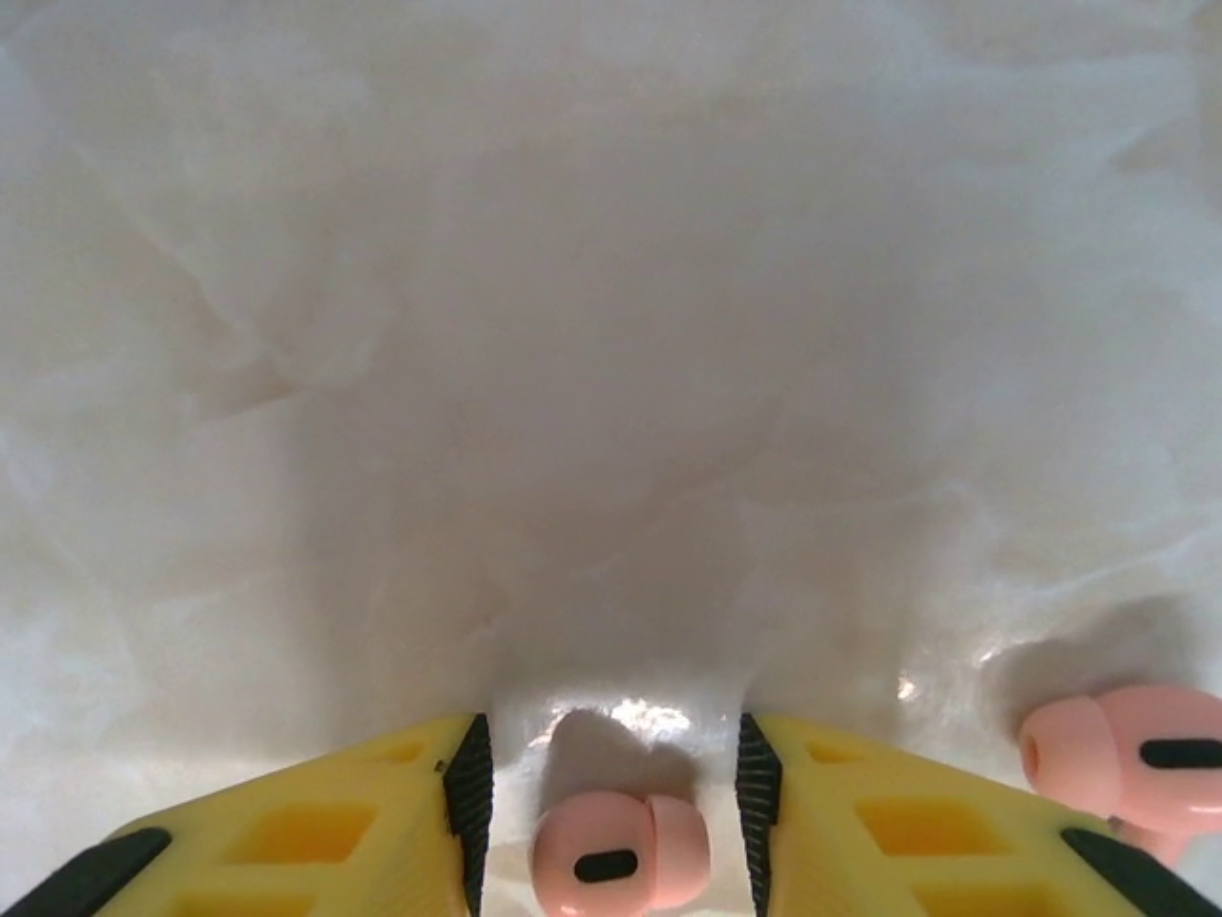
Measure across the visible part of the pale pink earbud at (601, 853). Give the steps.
Real size ≈ 2.2 cm
Opposite edges: (533, 853), (709, 853)
Size in pixels = 709 - 533 = 176 px
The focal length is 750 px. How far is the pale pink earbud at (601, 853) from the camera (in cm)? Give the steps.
Distance = focal length · real size / size in pixels = 750 · 2.2 / 176 = 9.4 cm
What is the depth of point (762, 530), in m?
0.09
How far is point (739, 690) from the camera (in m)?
0.09
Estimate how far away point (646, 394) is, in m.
0.08
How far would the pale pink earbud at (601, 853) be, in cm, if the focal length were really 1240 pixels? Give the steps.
Distance = focal length · real size / size in pixels = 1240 · 2.2 / 176 = 15.5 cm
